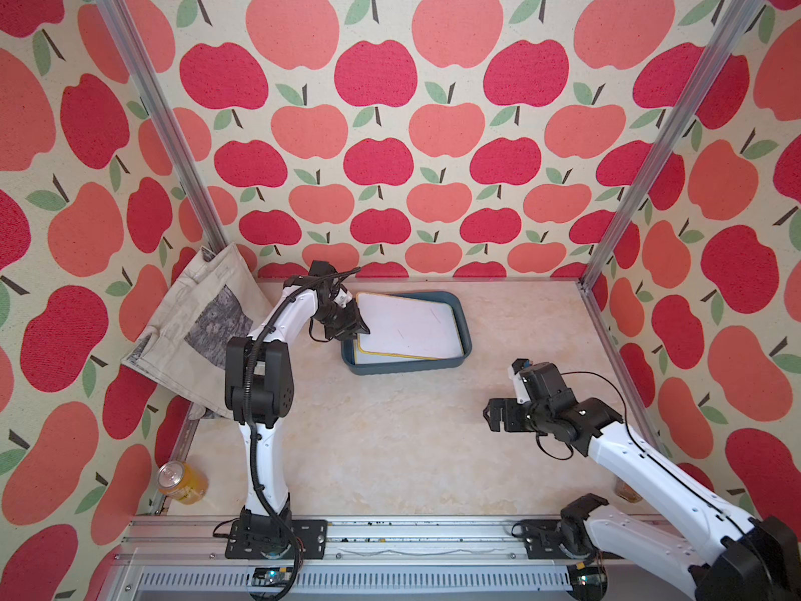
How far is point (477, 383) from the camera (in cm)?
99.1
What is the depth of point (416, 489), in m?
0.822
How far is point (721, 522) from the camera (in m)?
0.423
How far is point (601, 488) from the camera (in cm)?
82.5
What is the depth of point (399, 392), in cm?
97.3
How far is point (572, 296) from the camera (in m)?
1.190
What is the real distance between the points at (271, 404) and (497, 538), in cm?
56.4
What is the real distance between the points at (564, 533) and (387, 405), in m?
0.462
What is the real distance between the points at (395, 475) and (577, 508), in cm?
37.3
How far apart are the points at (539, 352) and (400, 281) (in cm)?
49.1
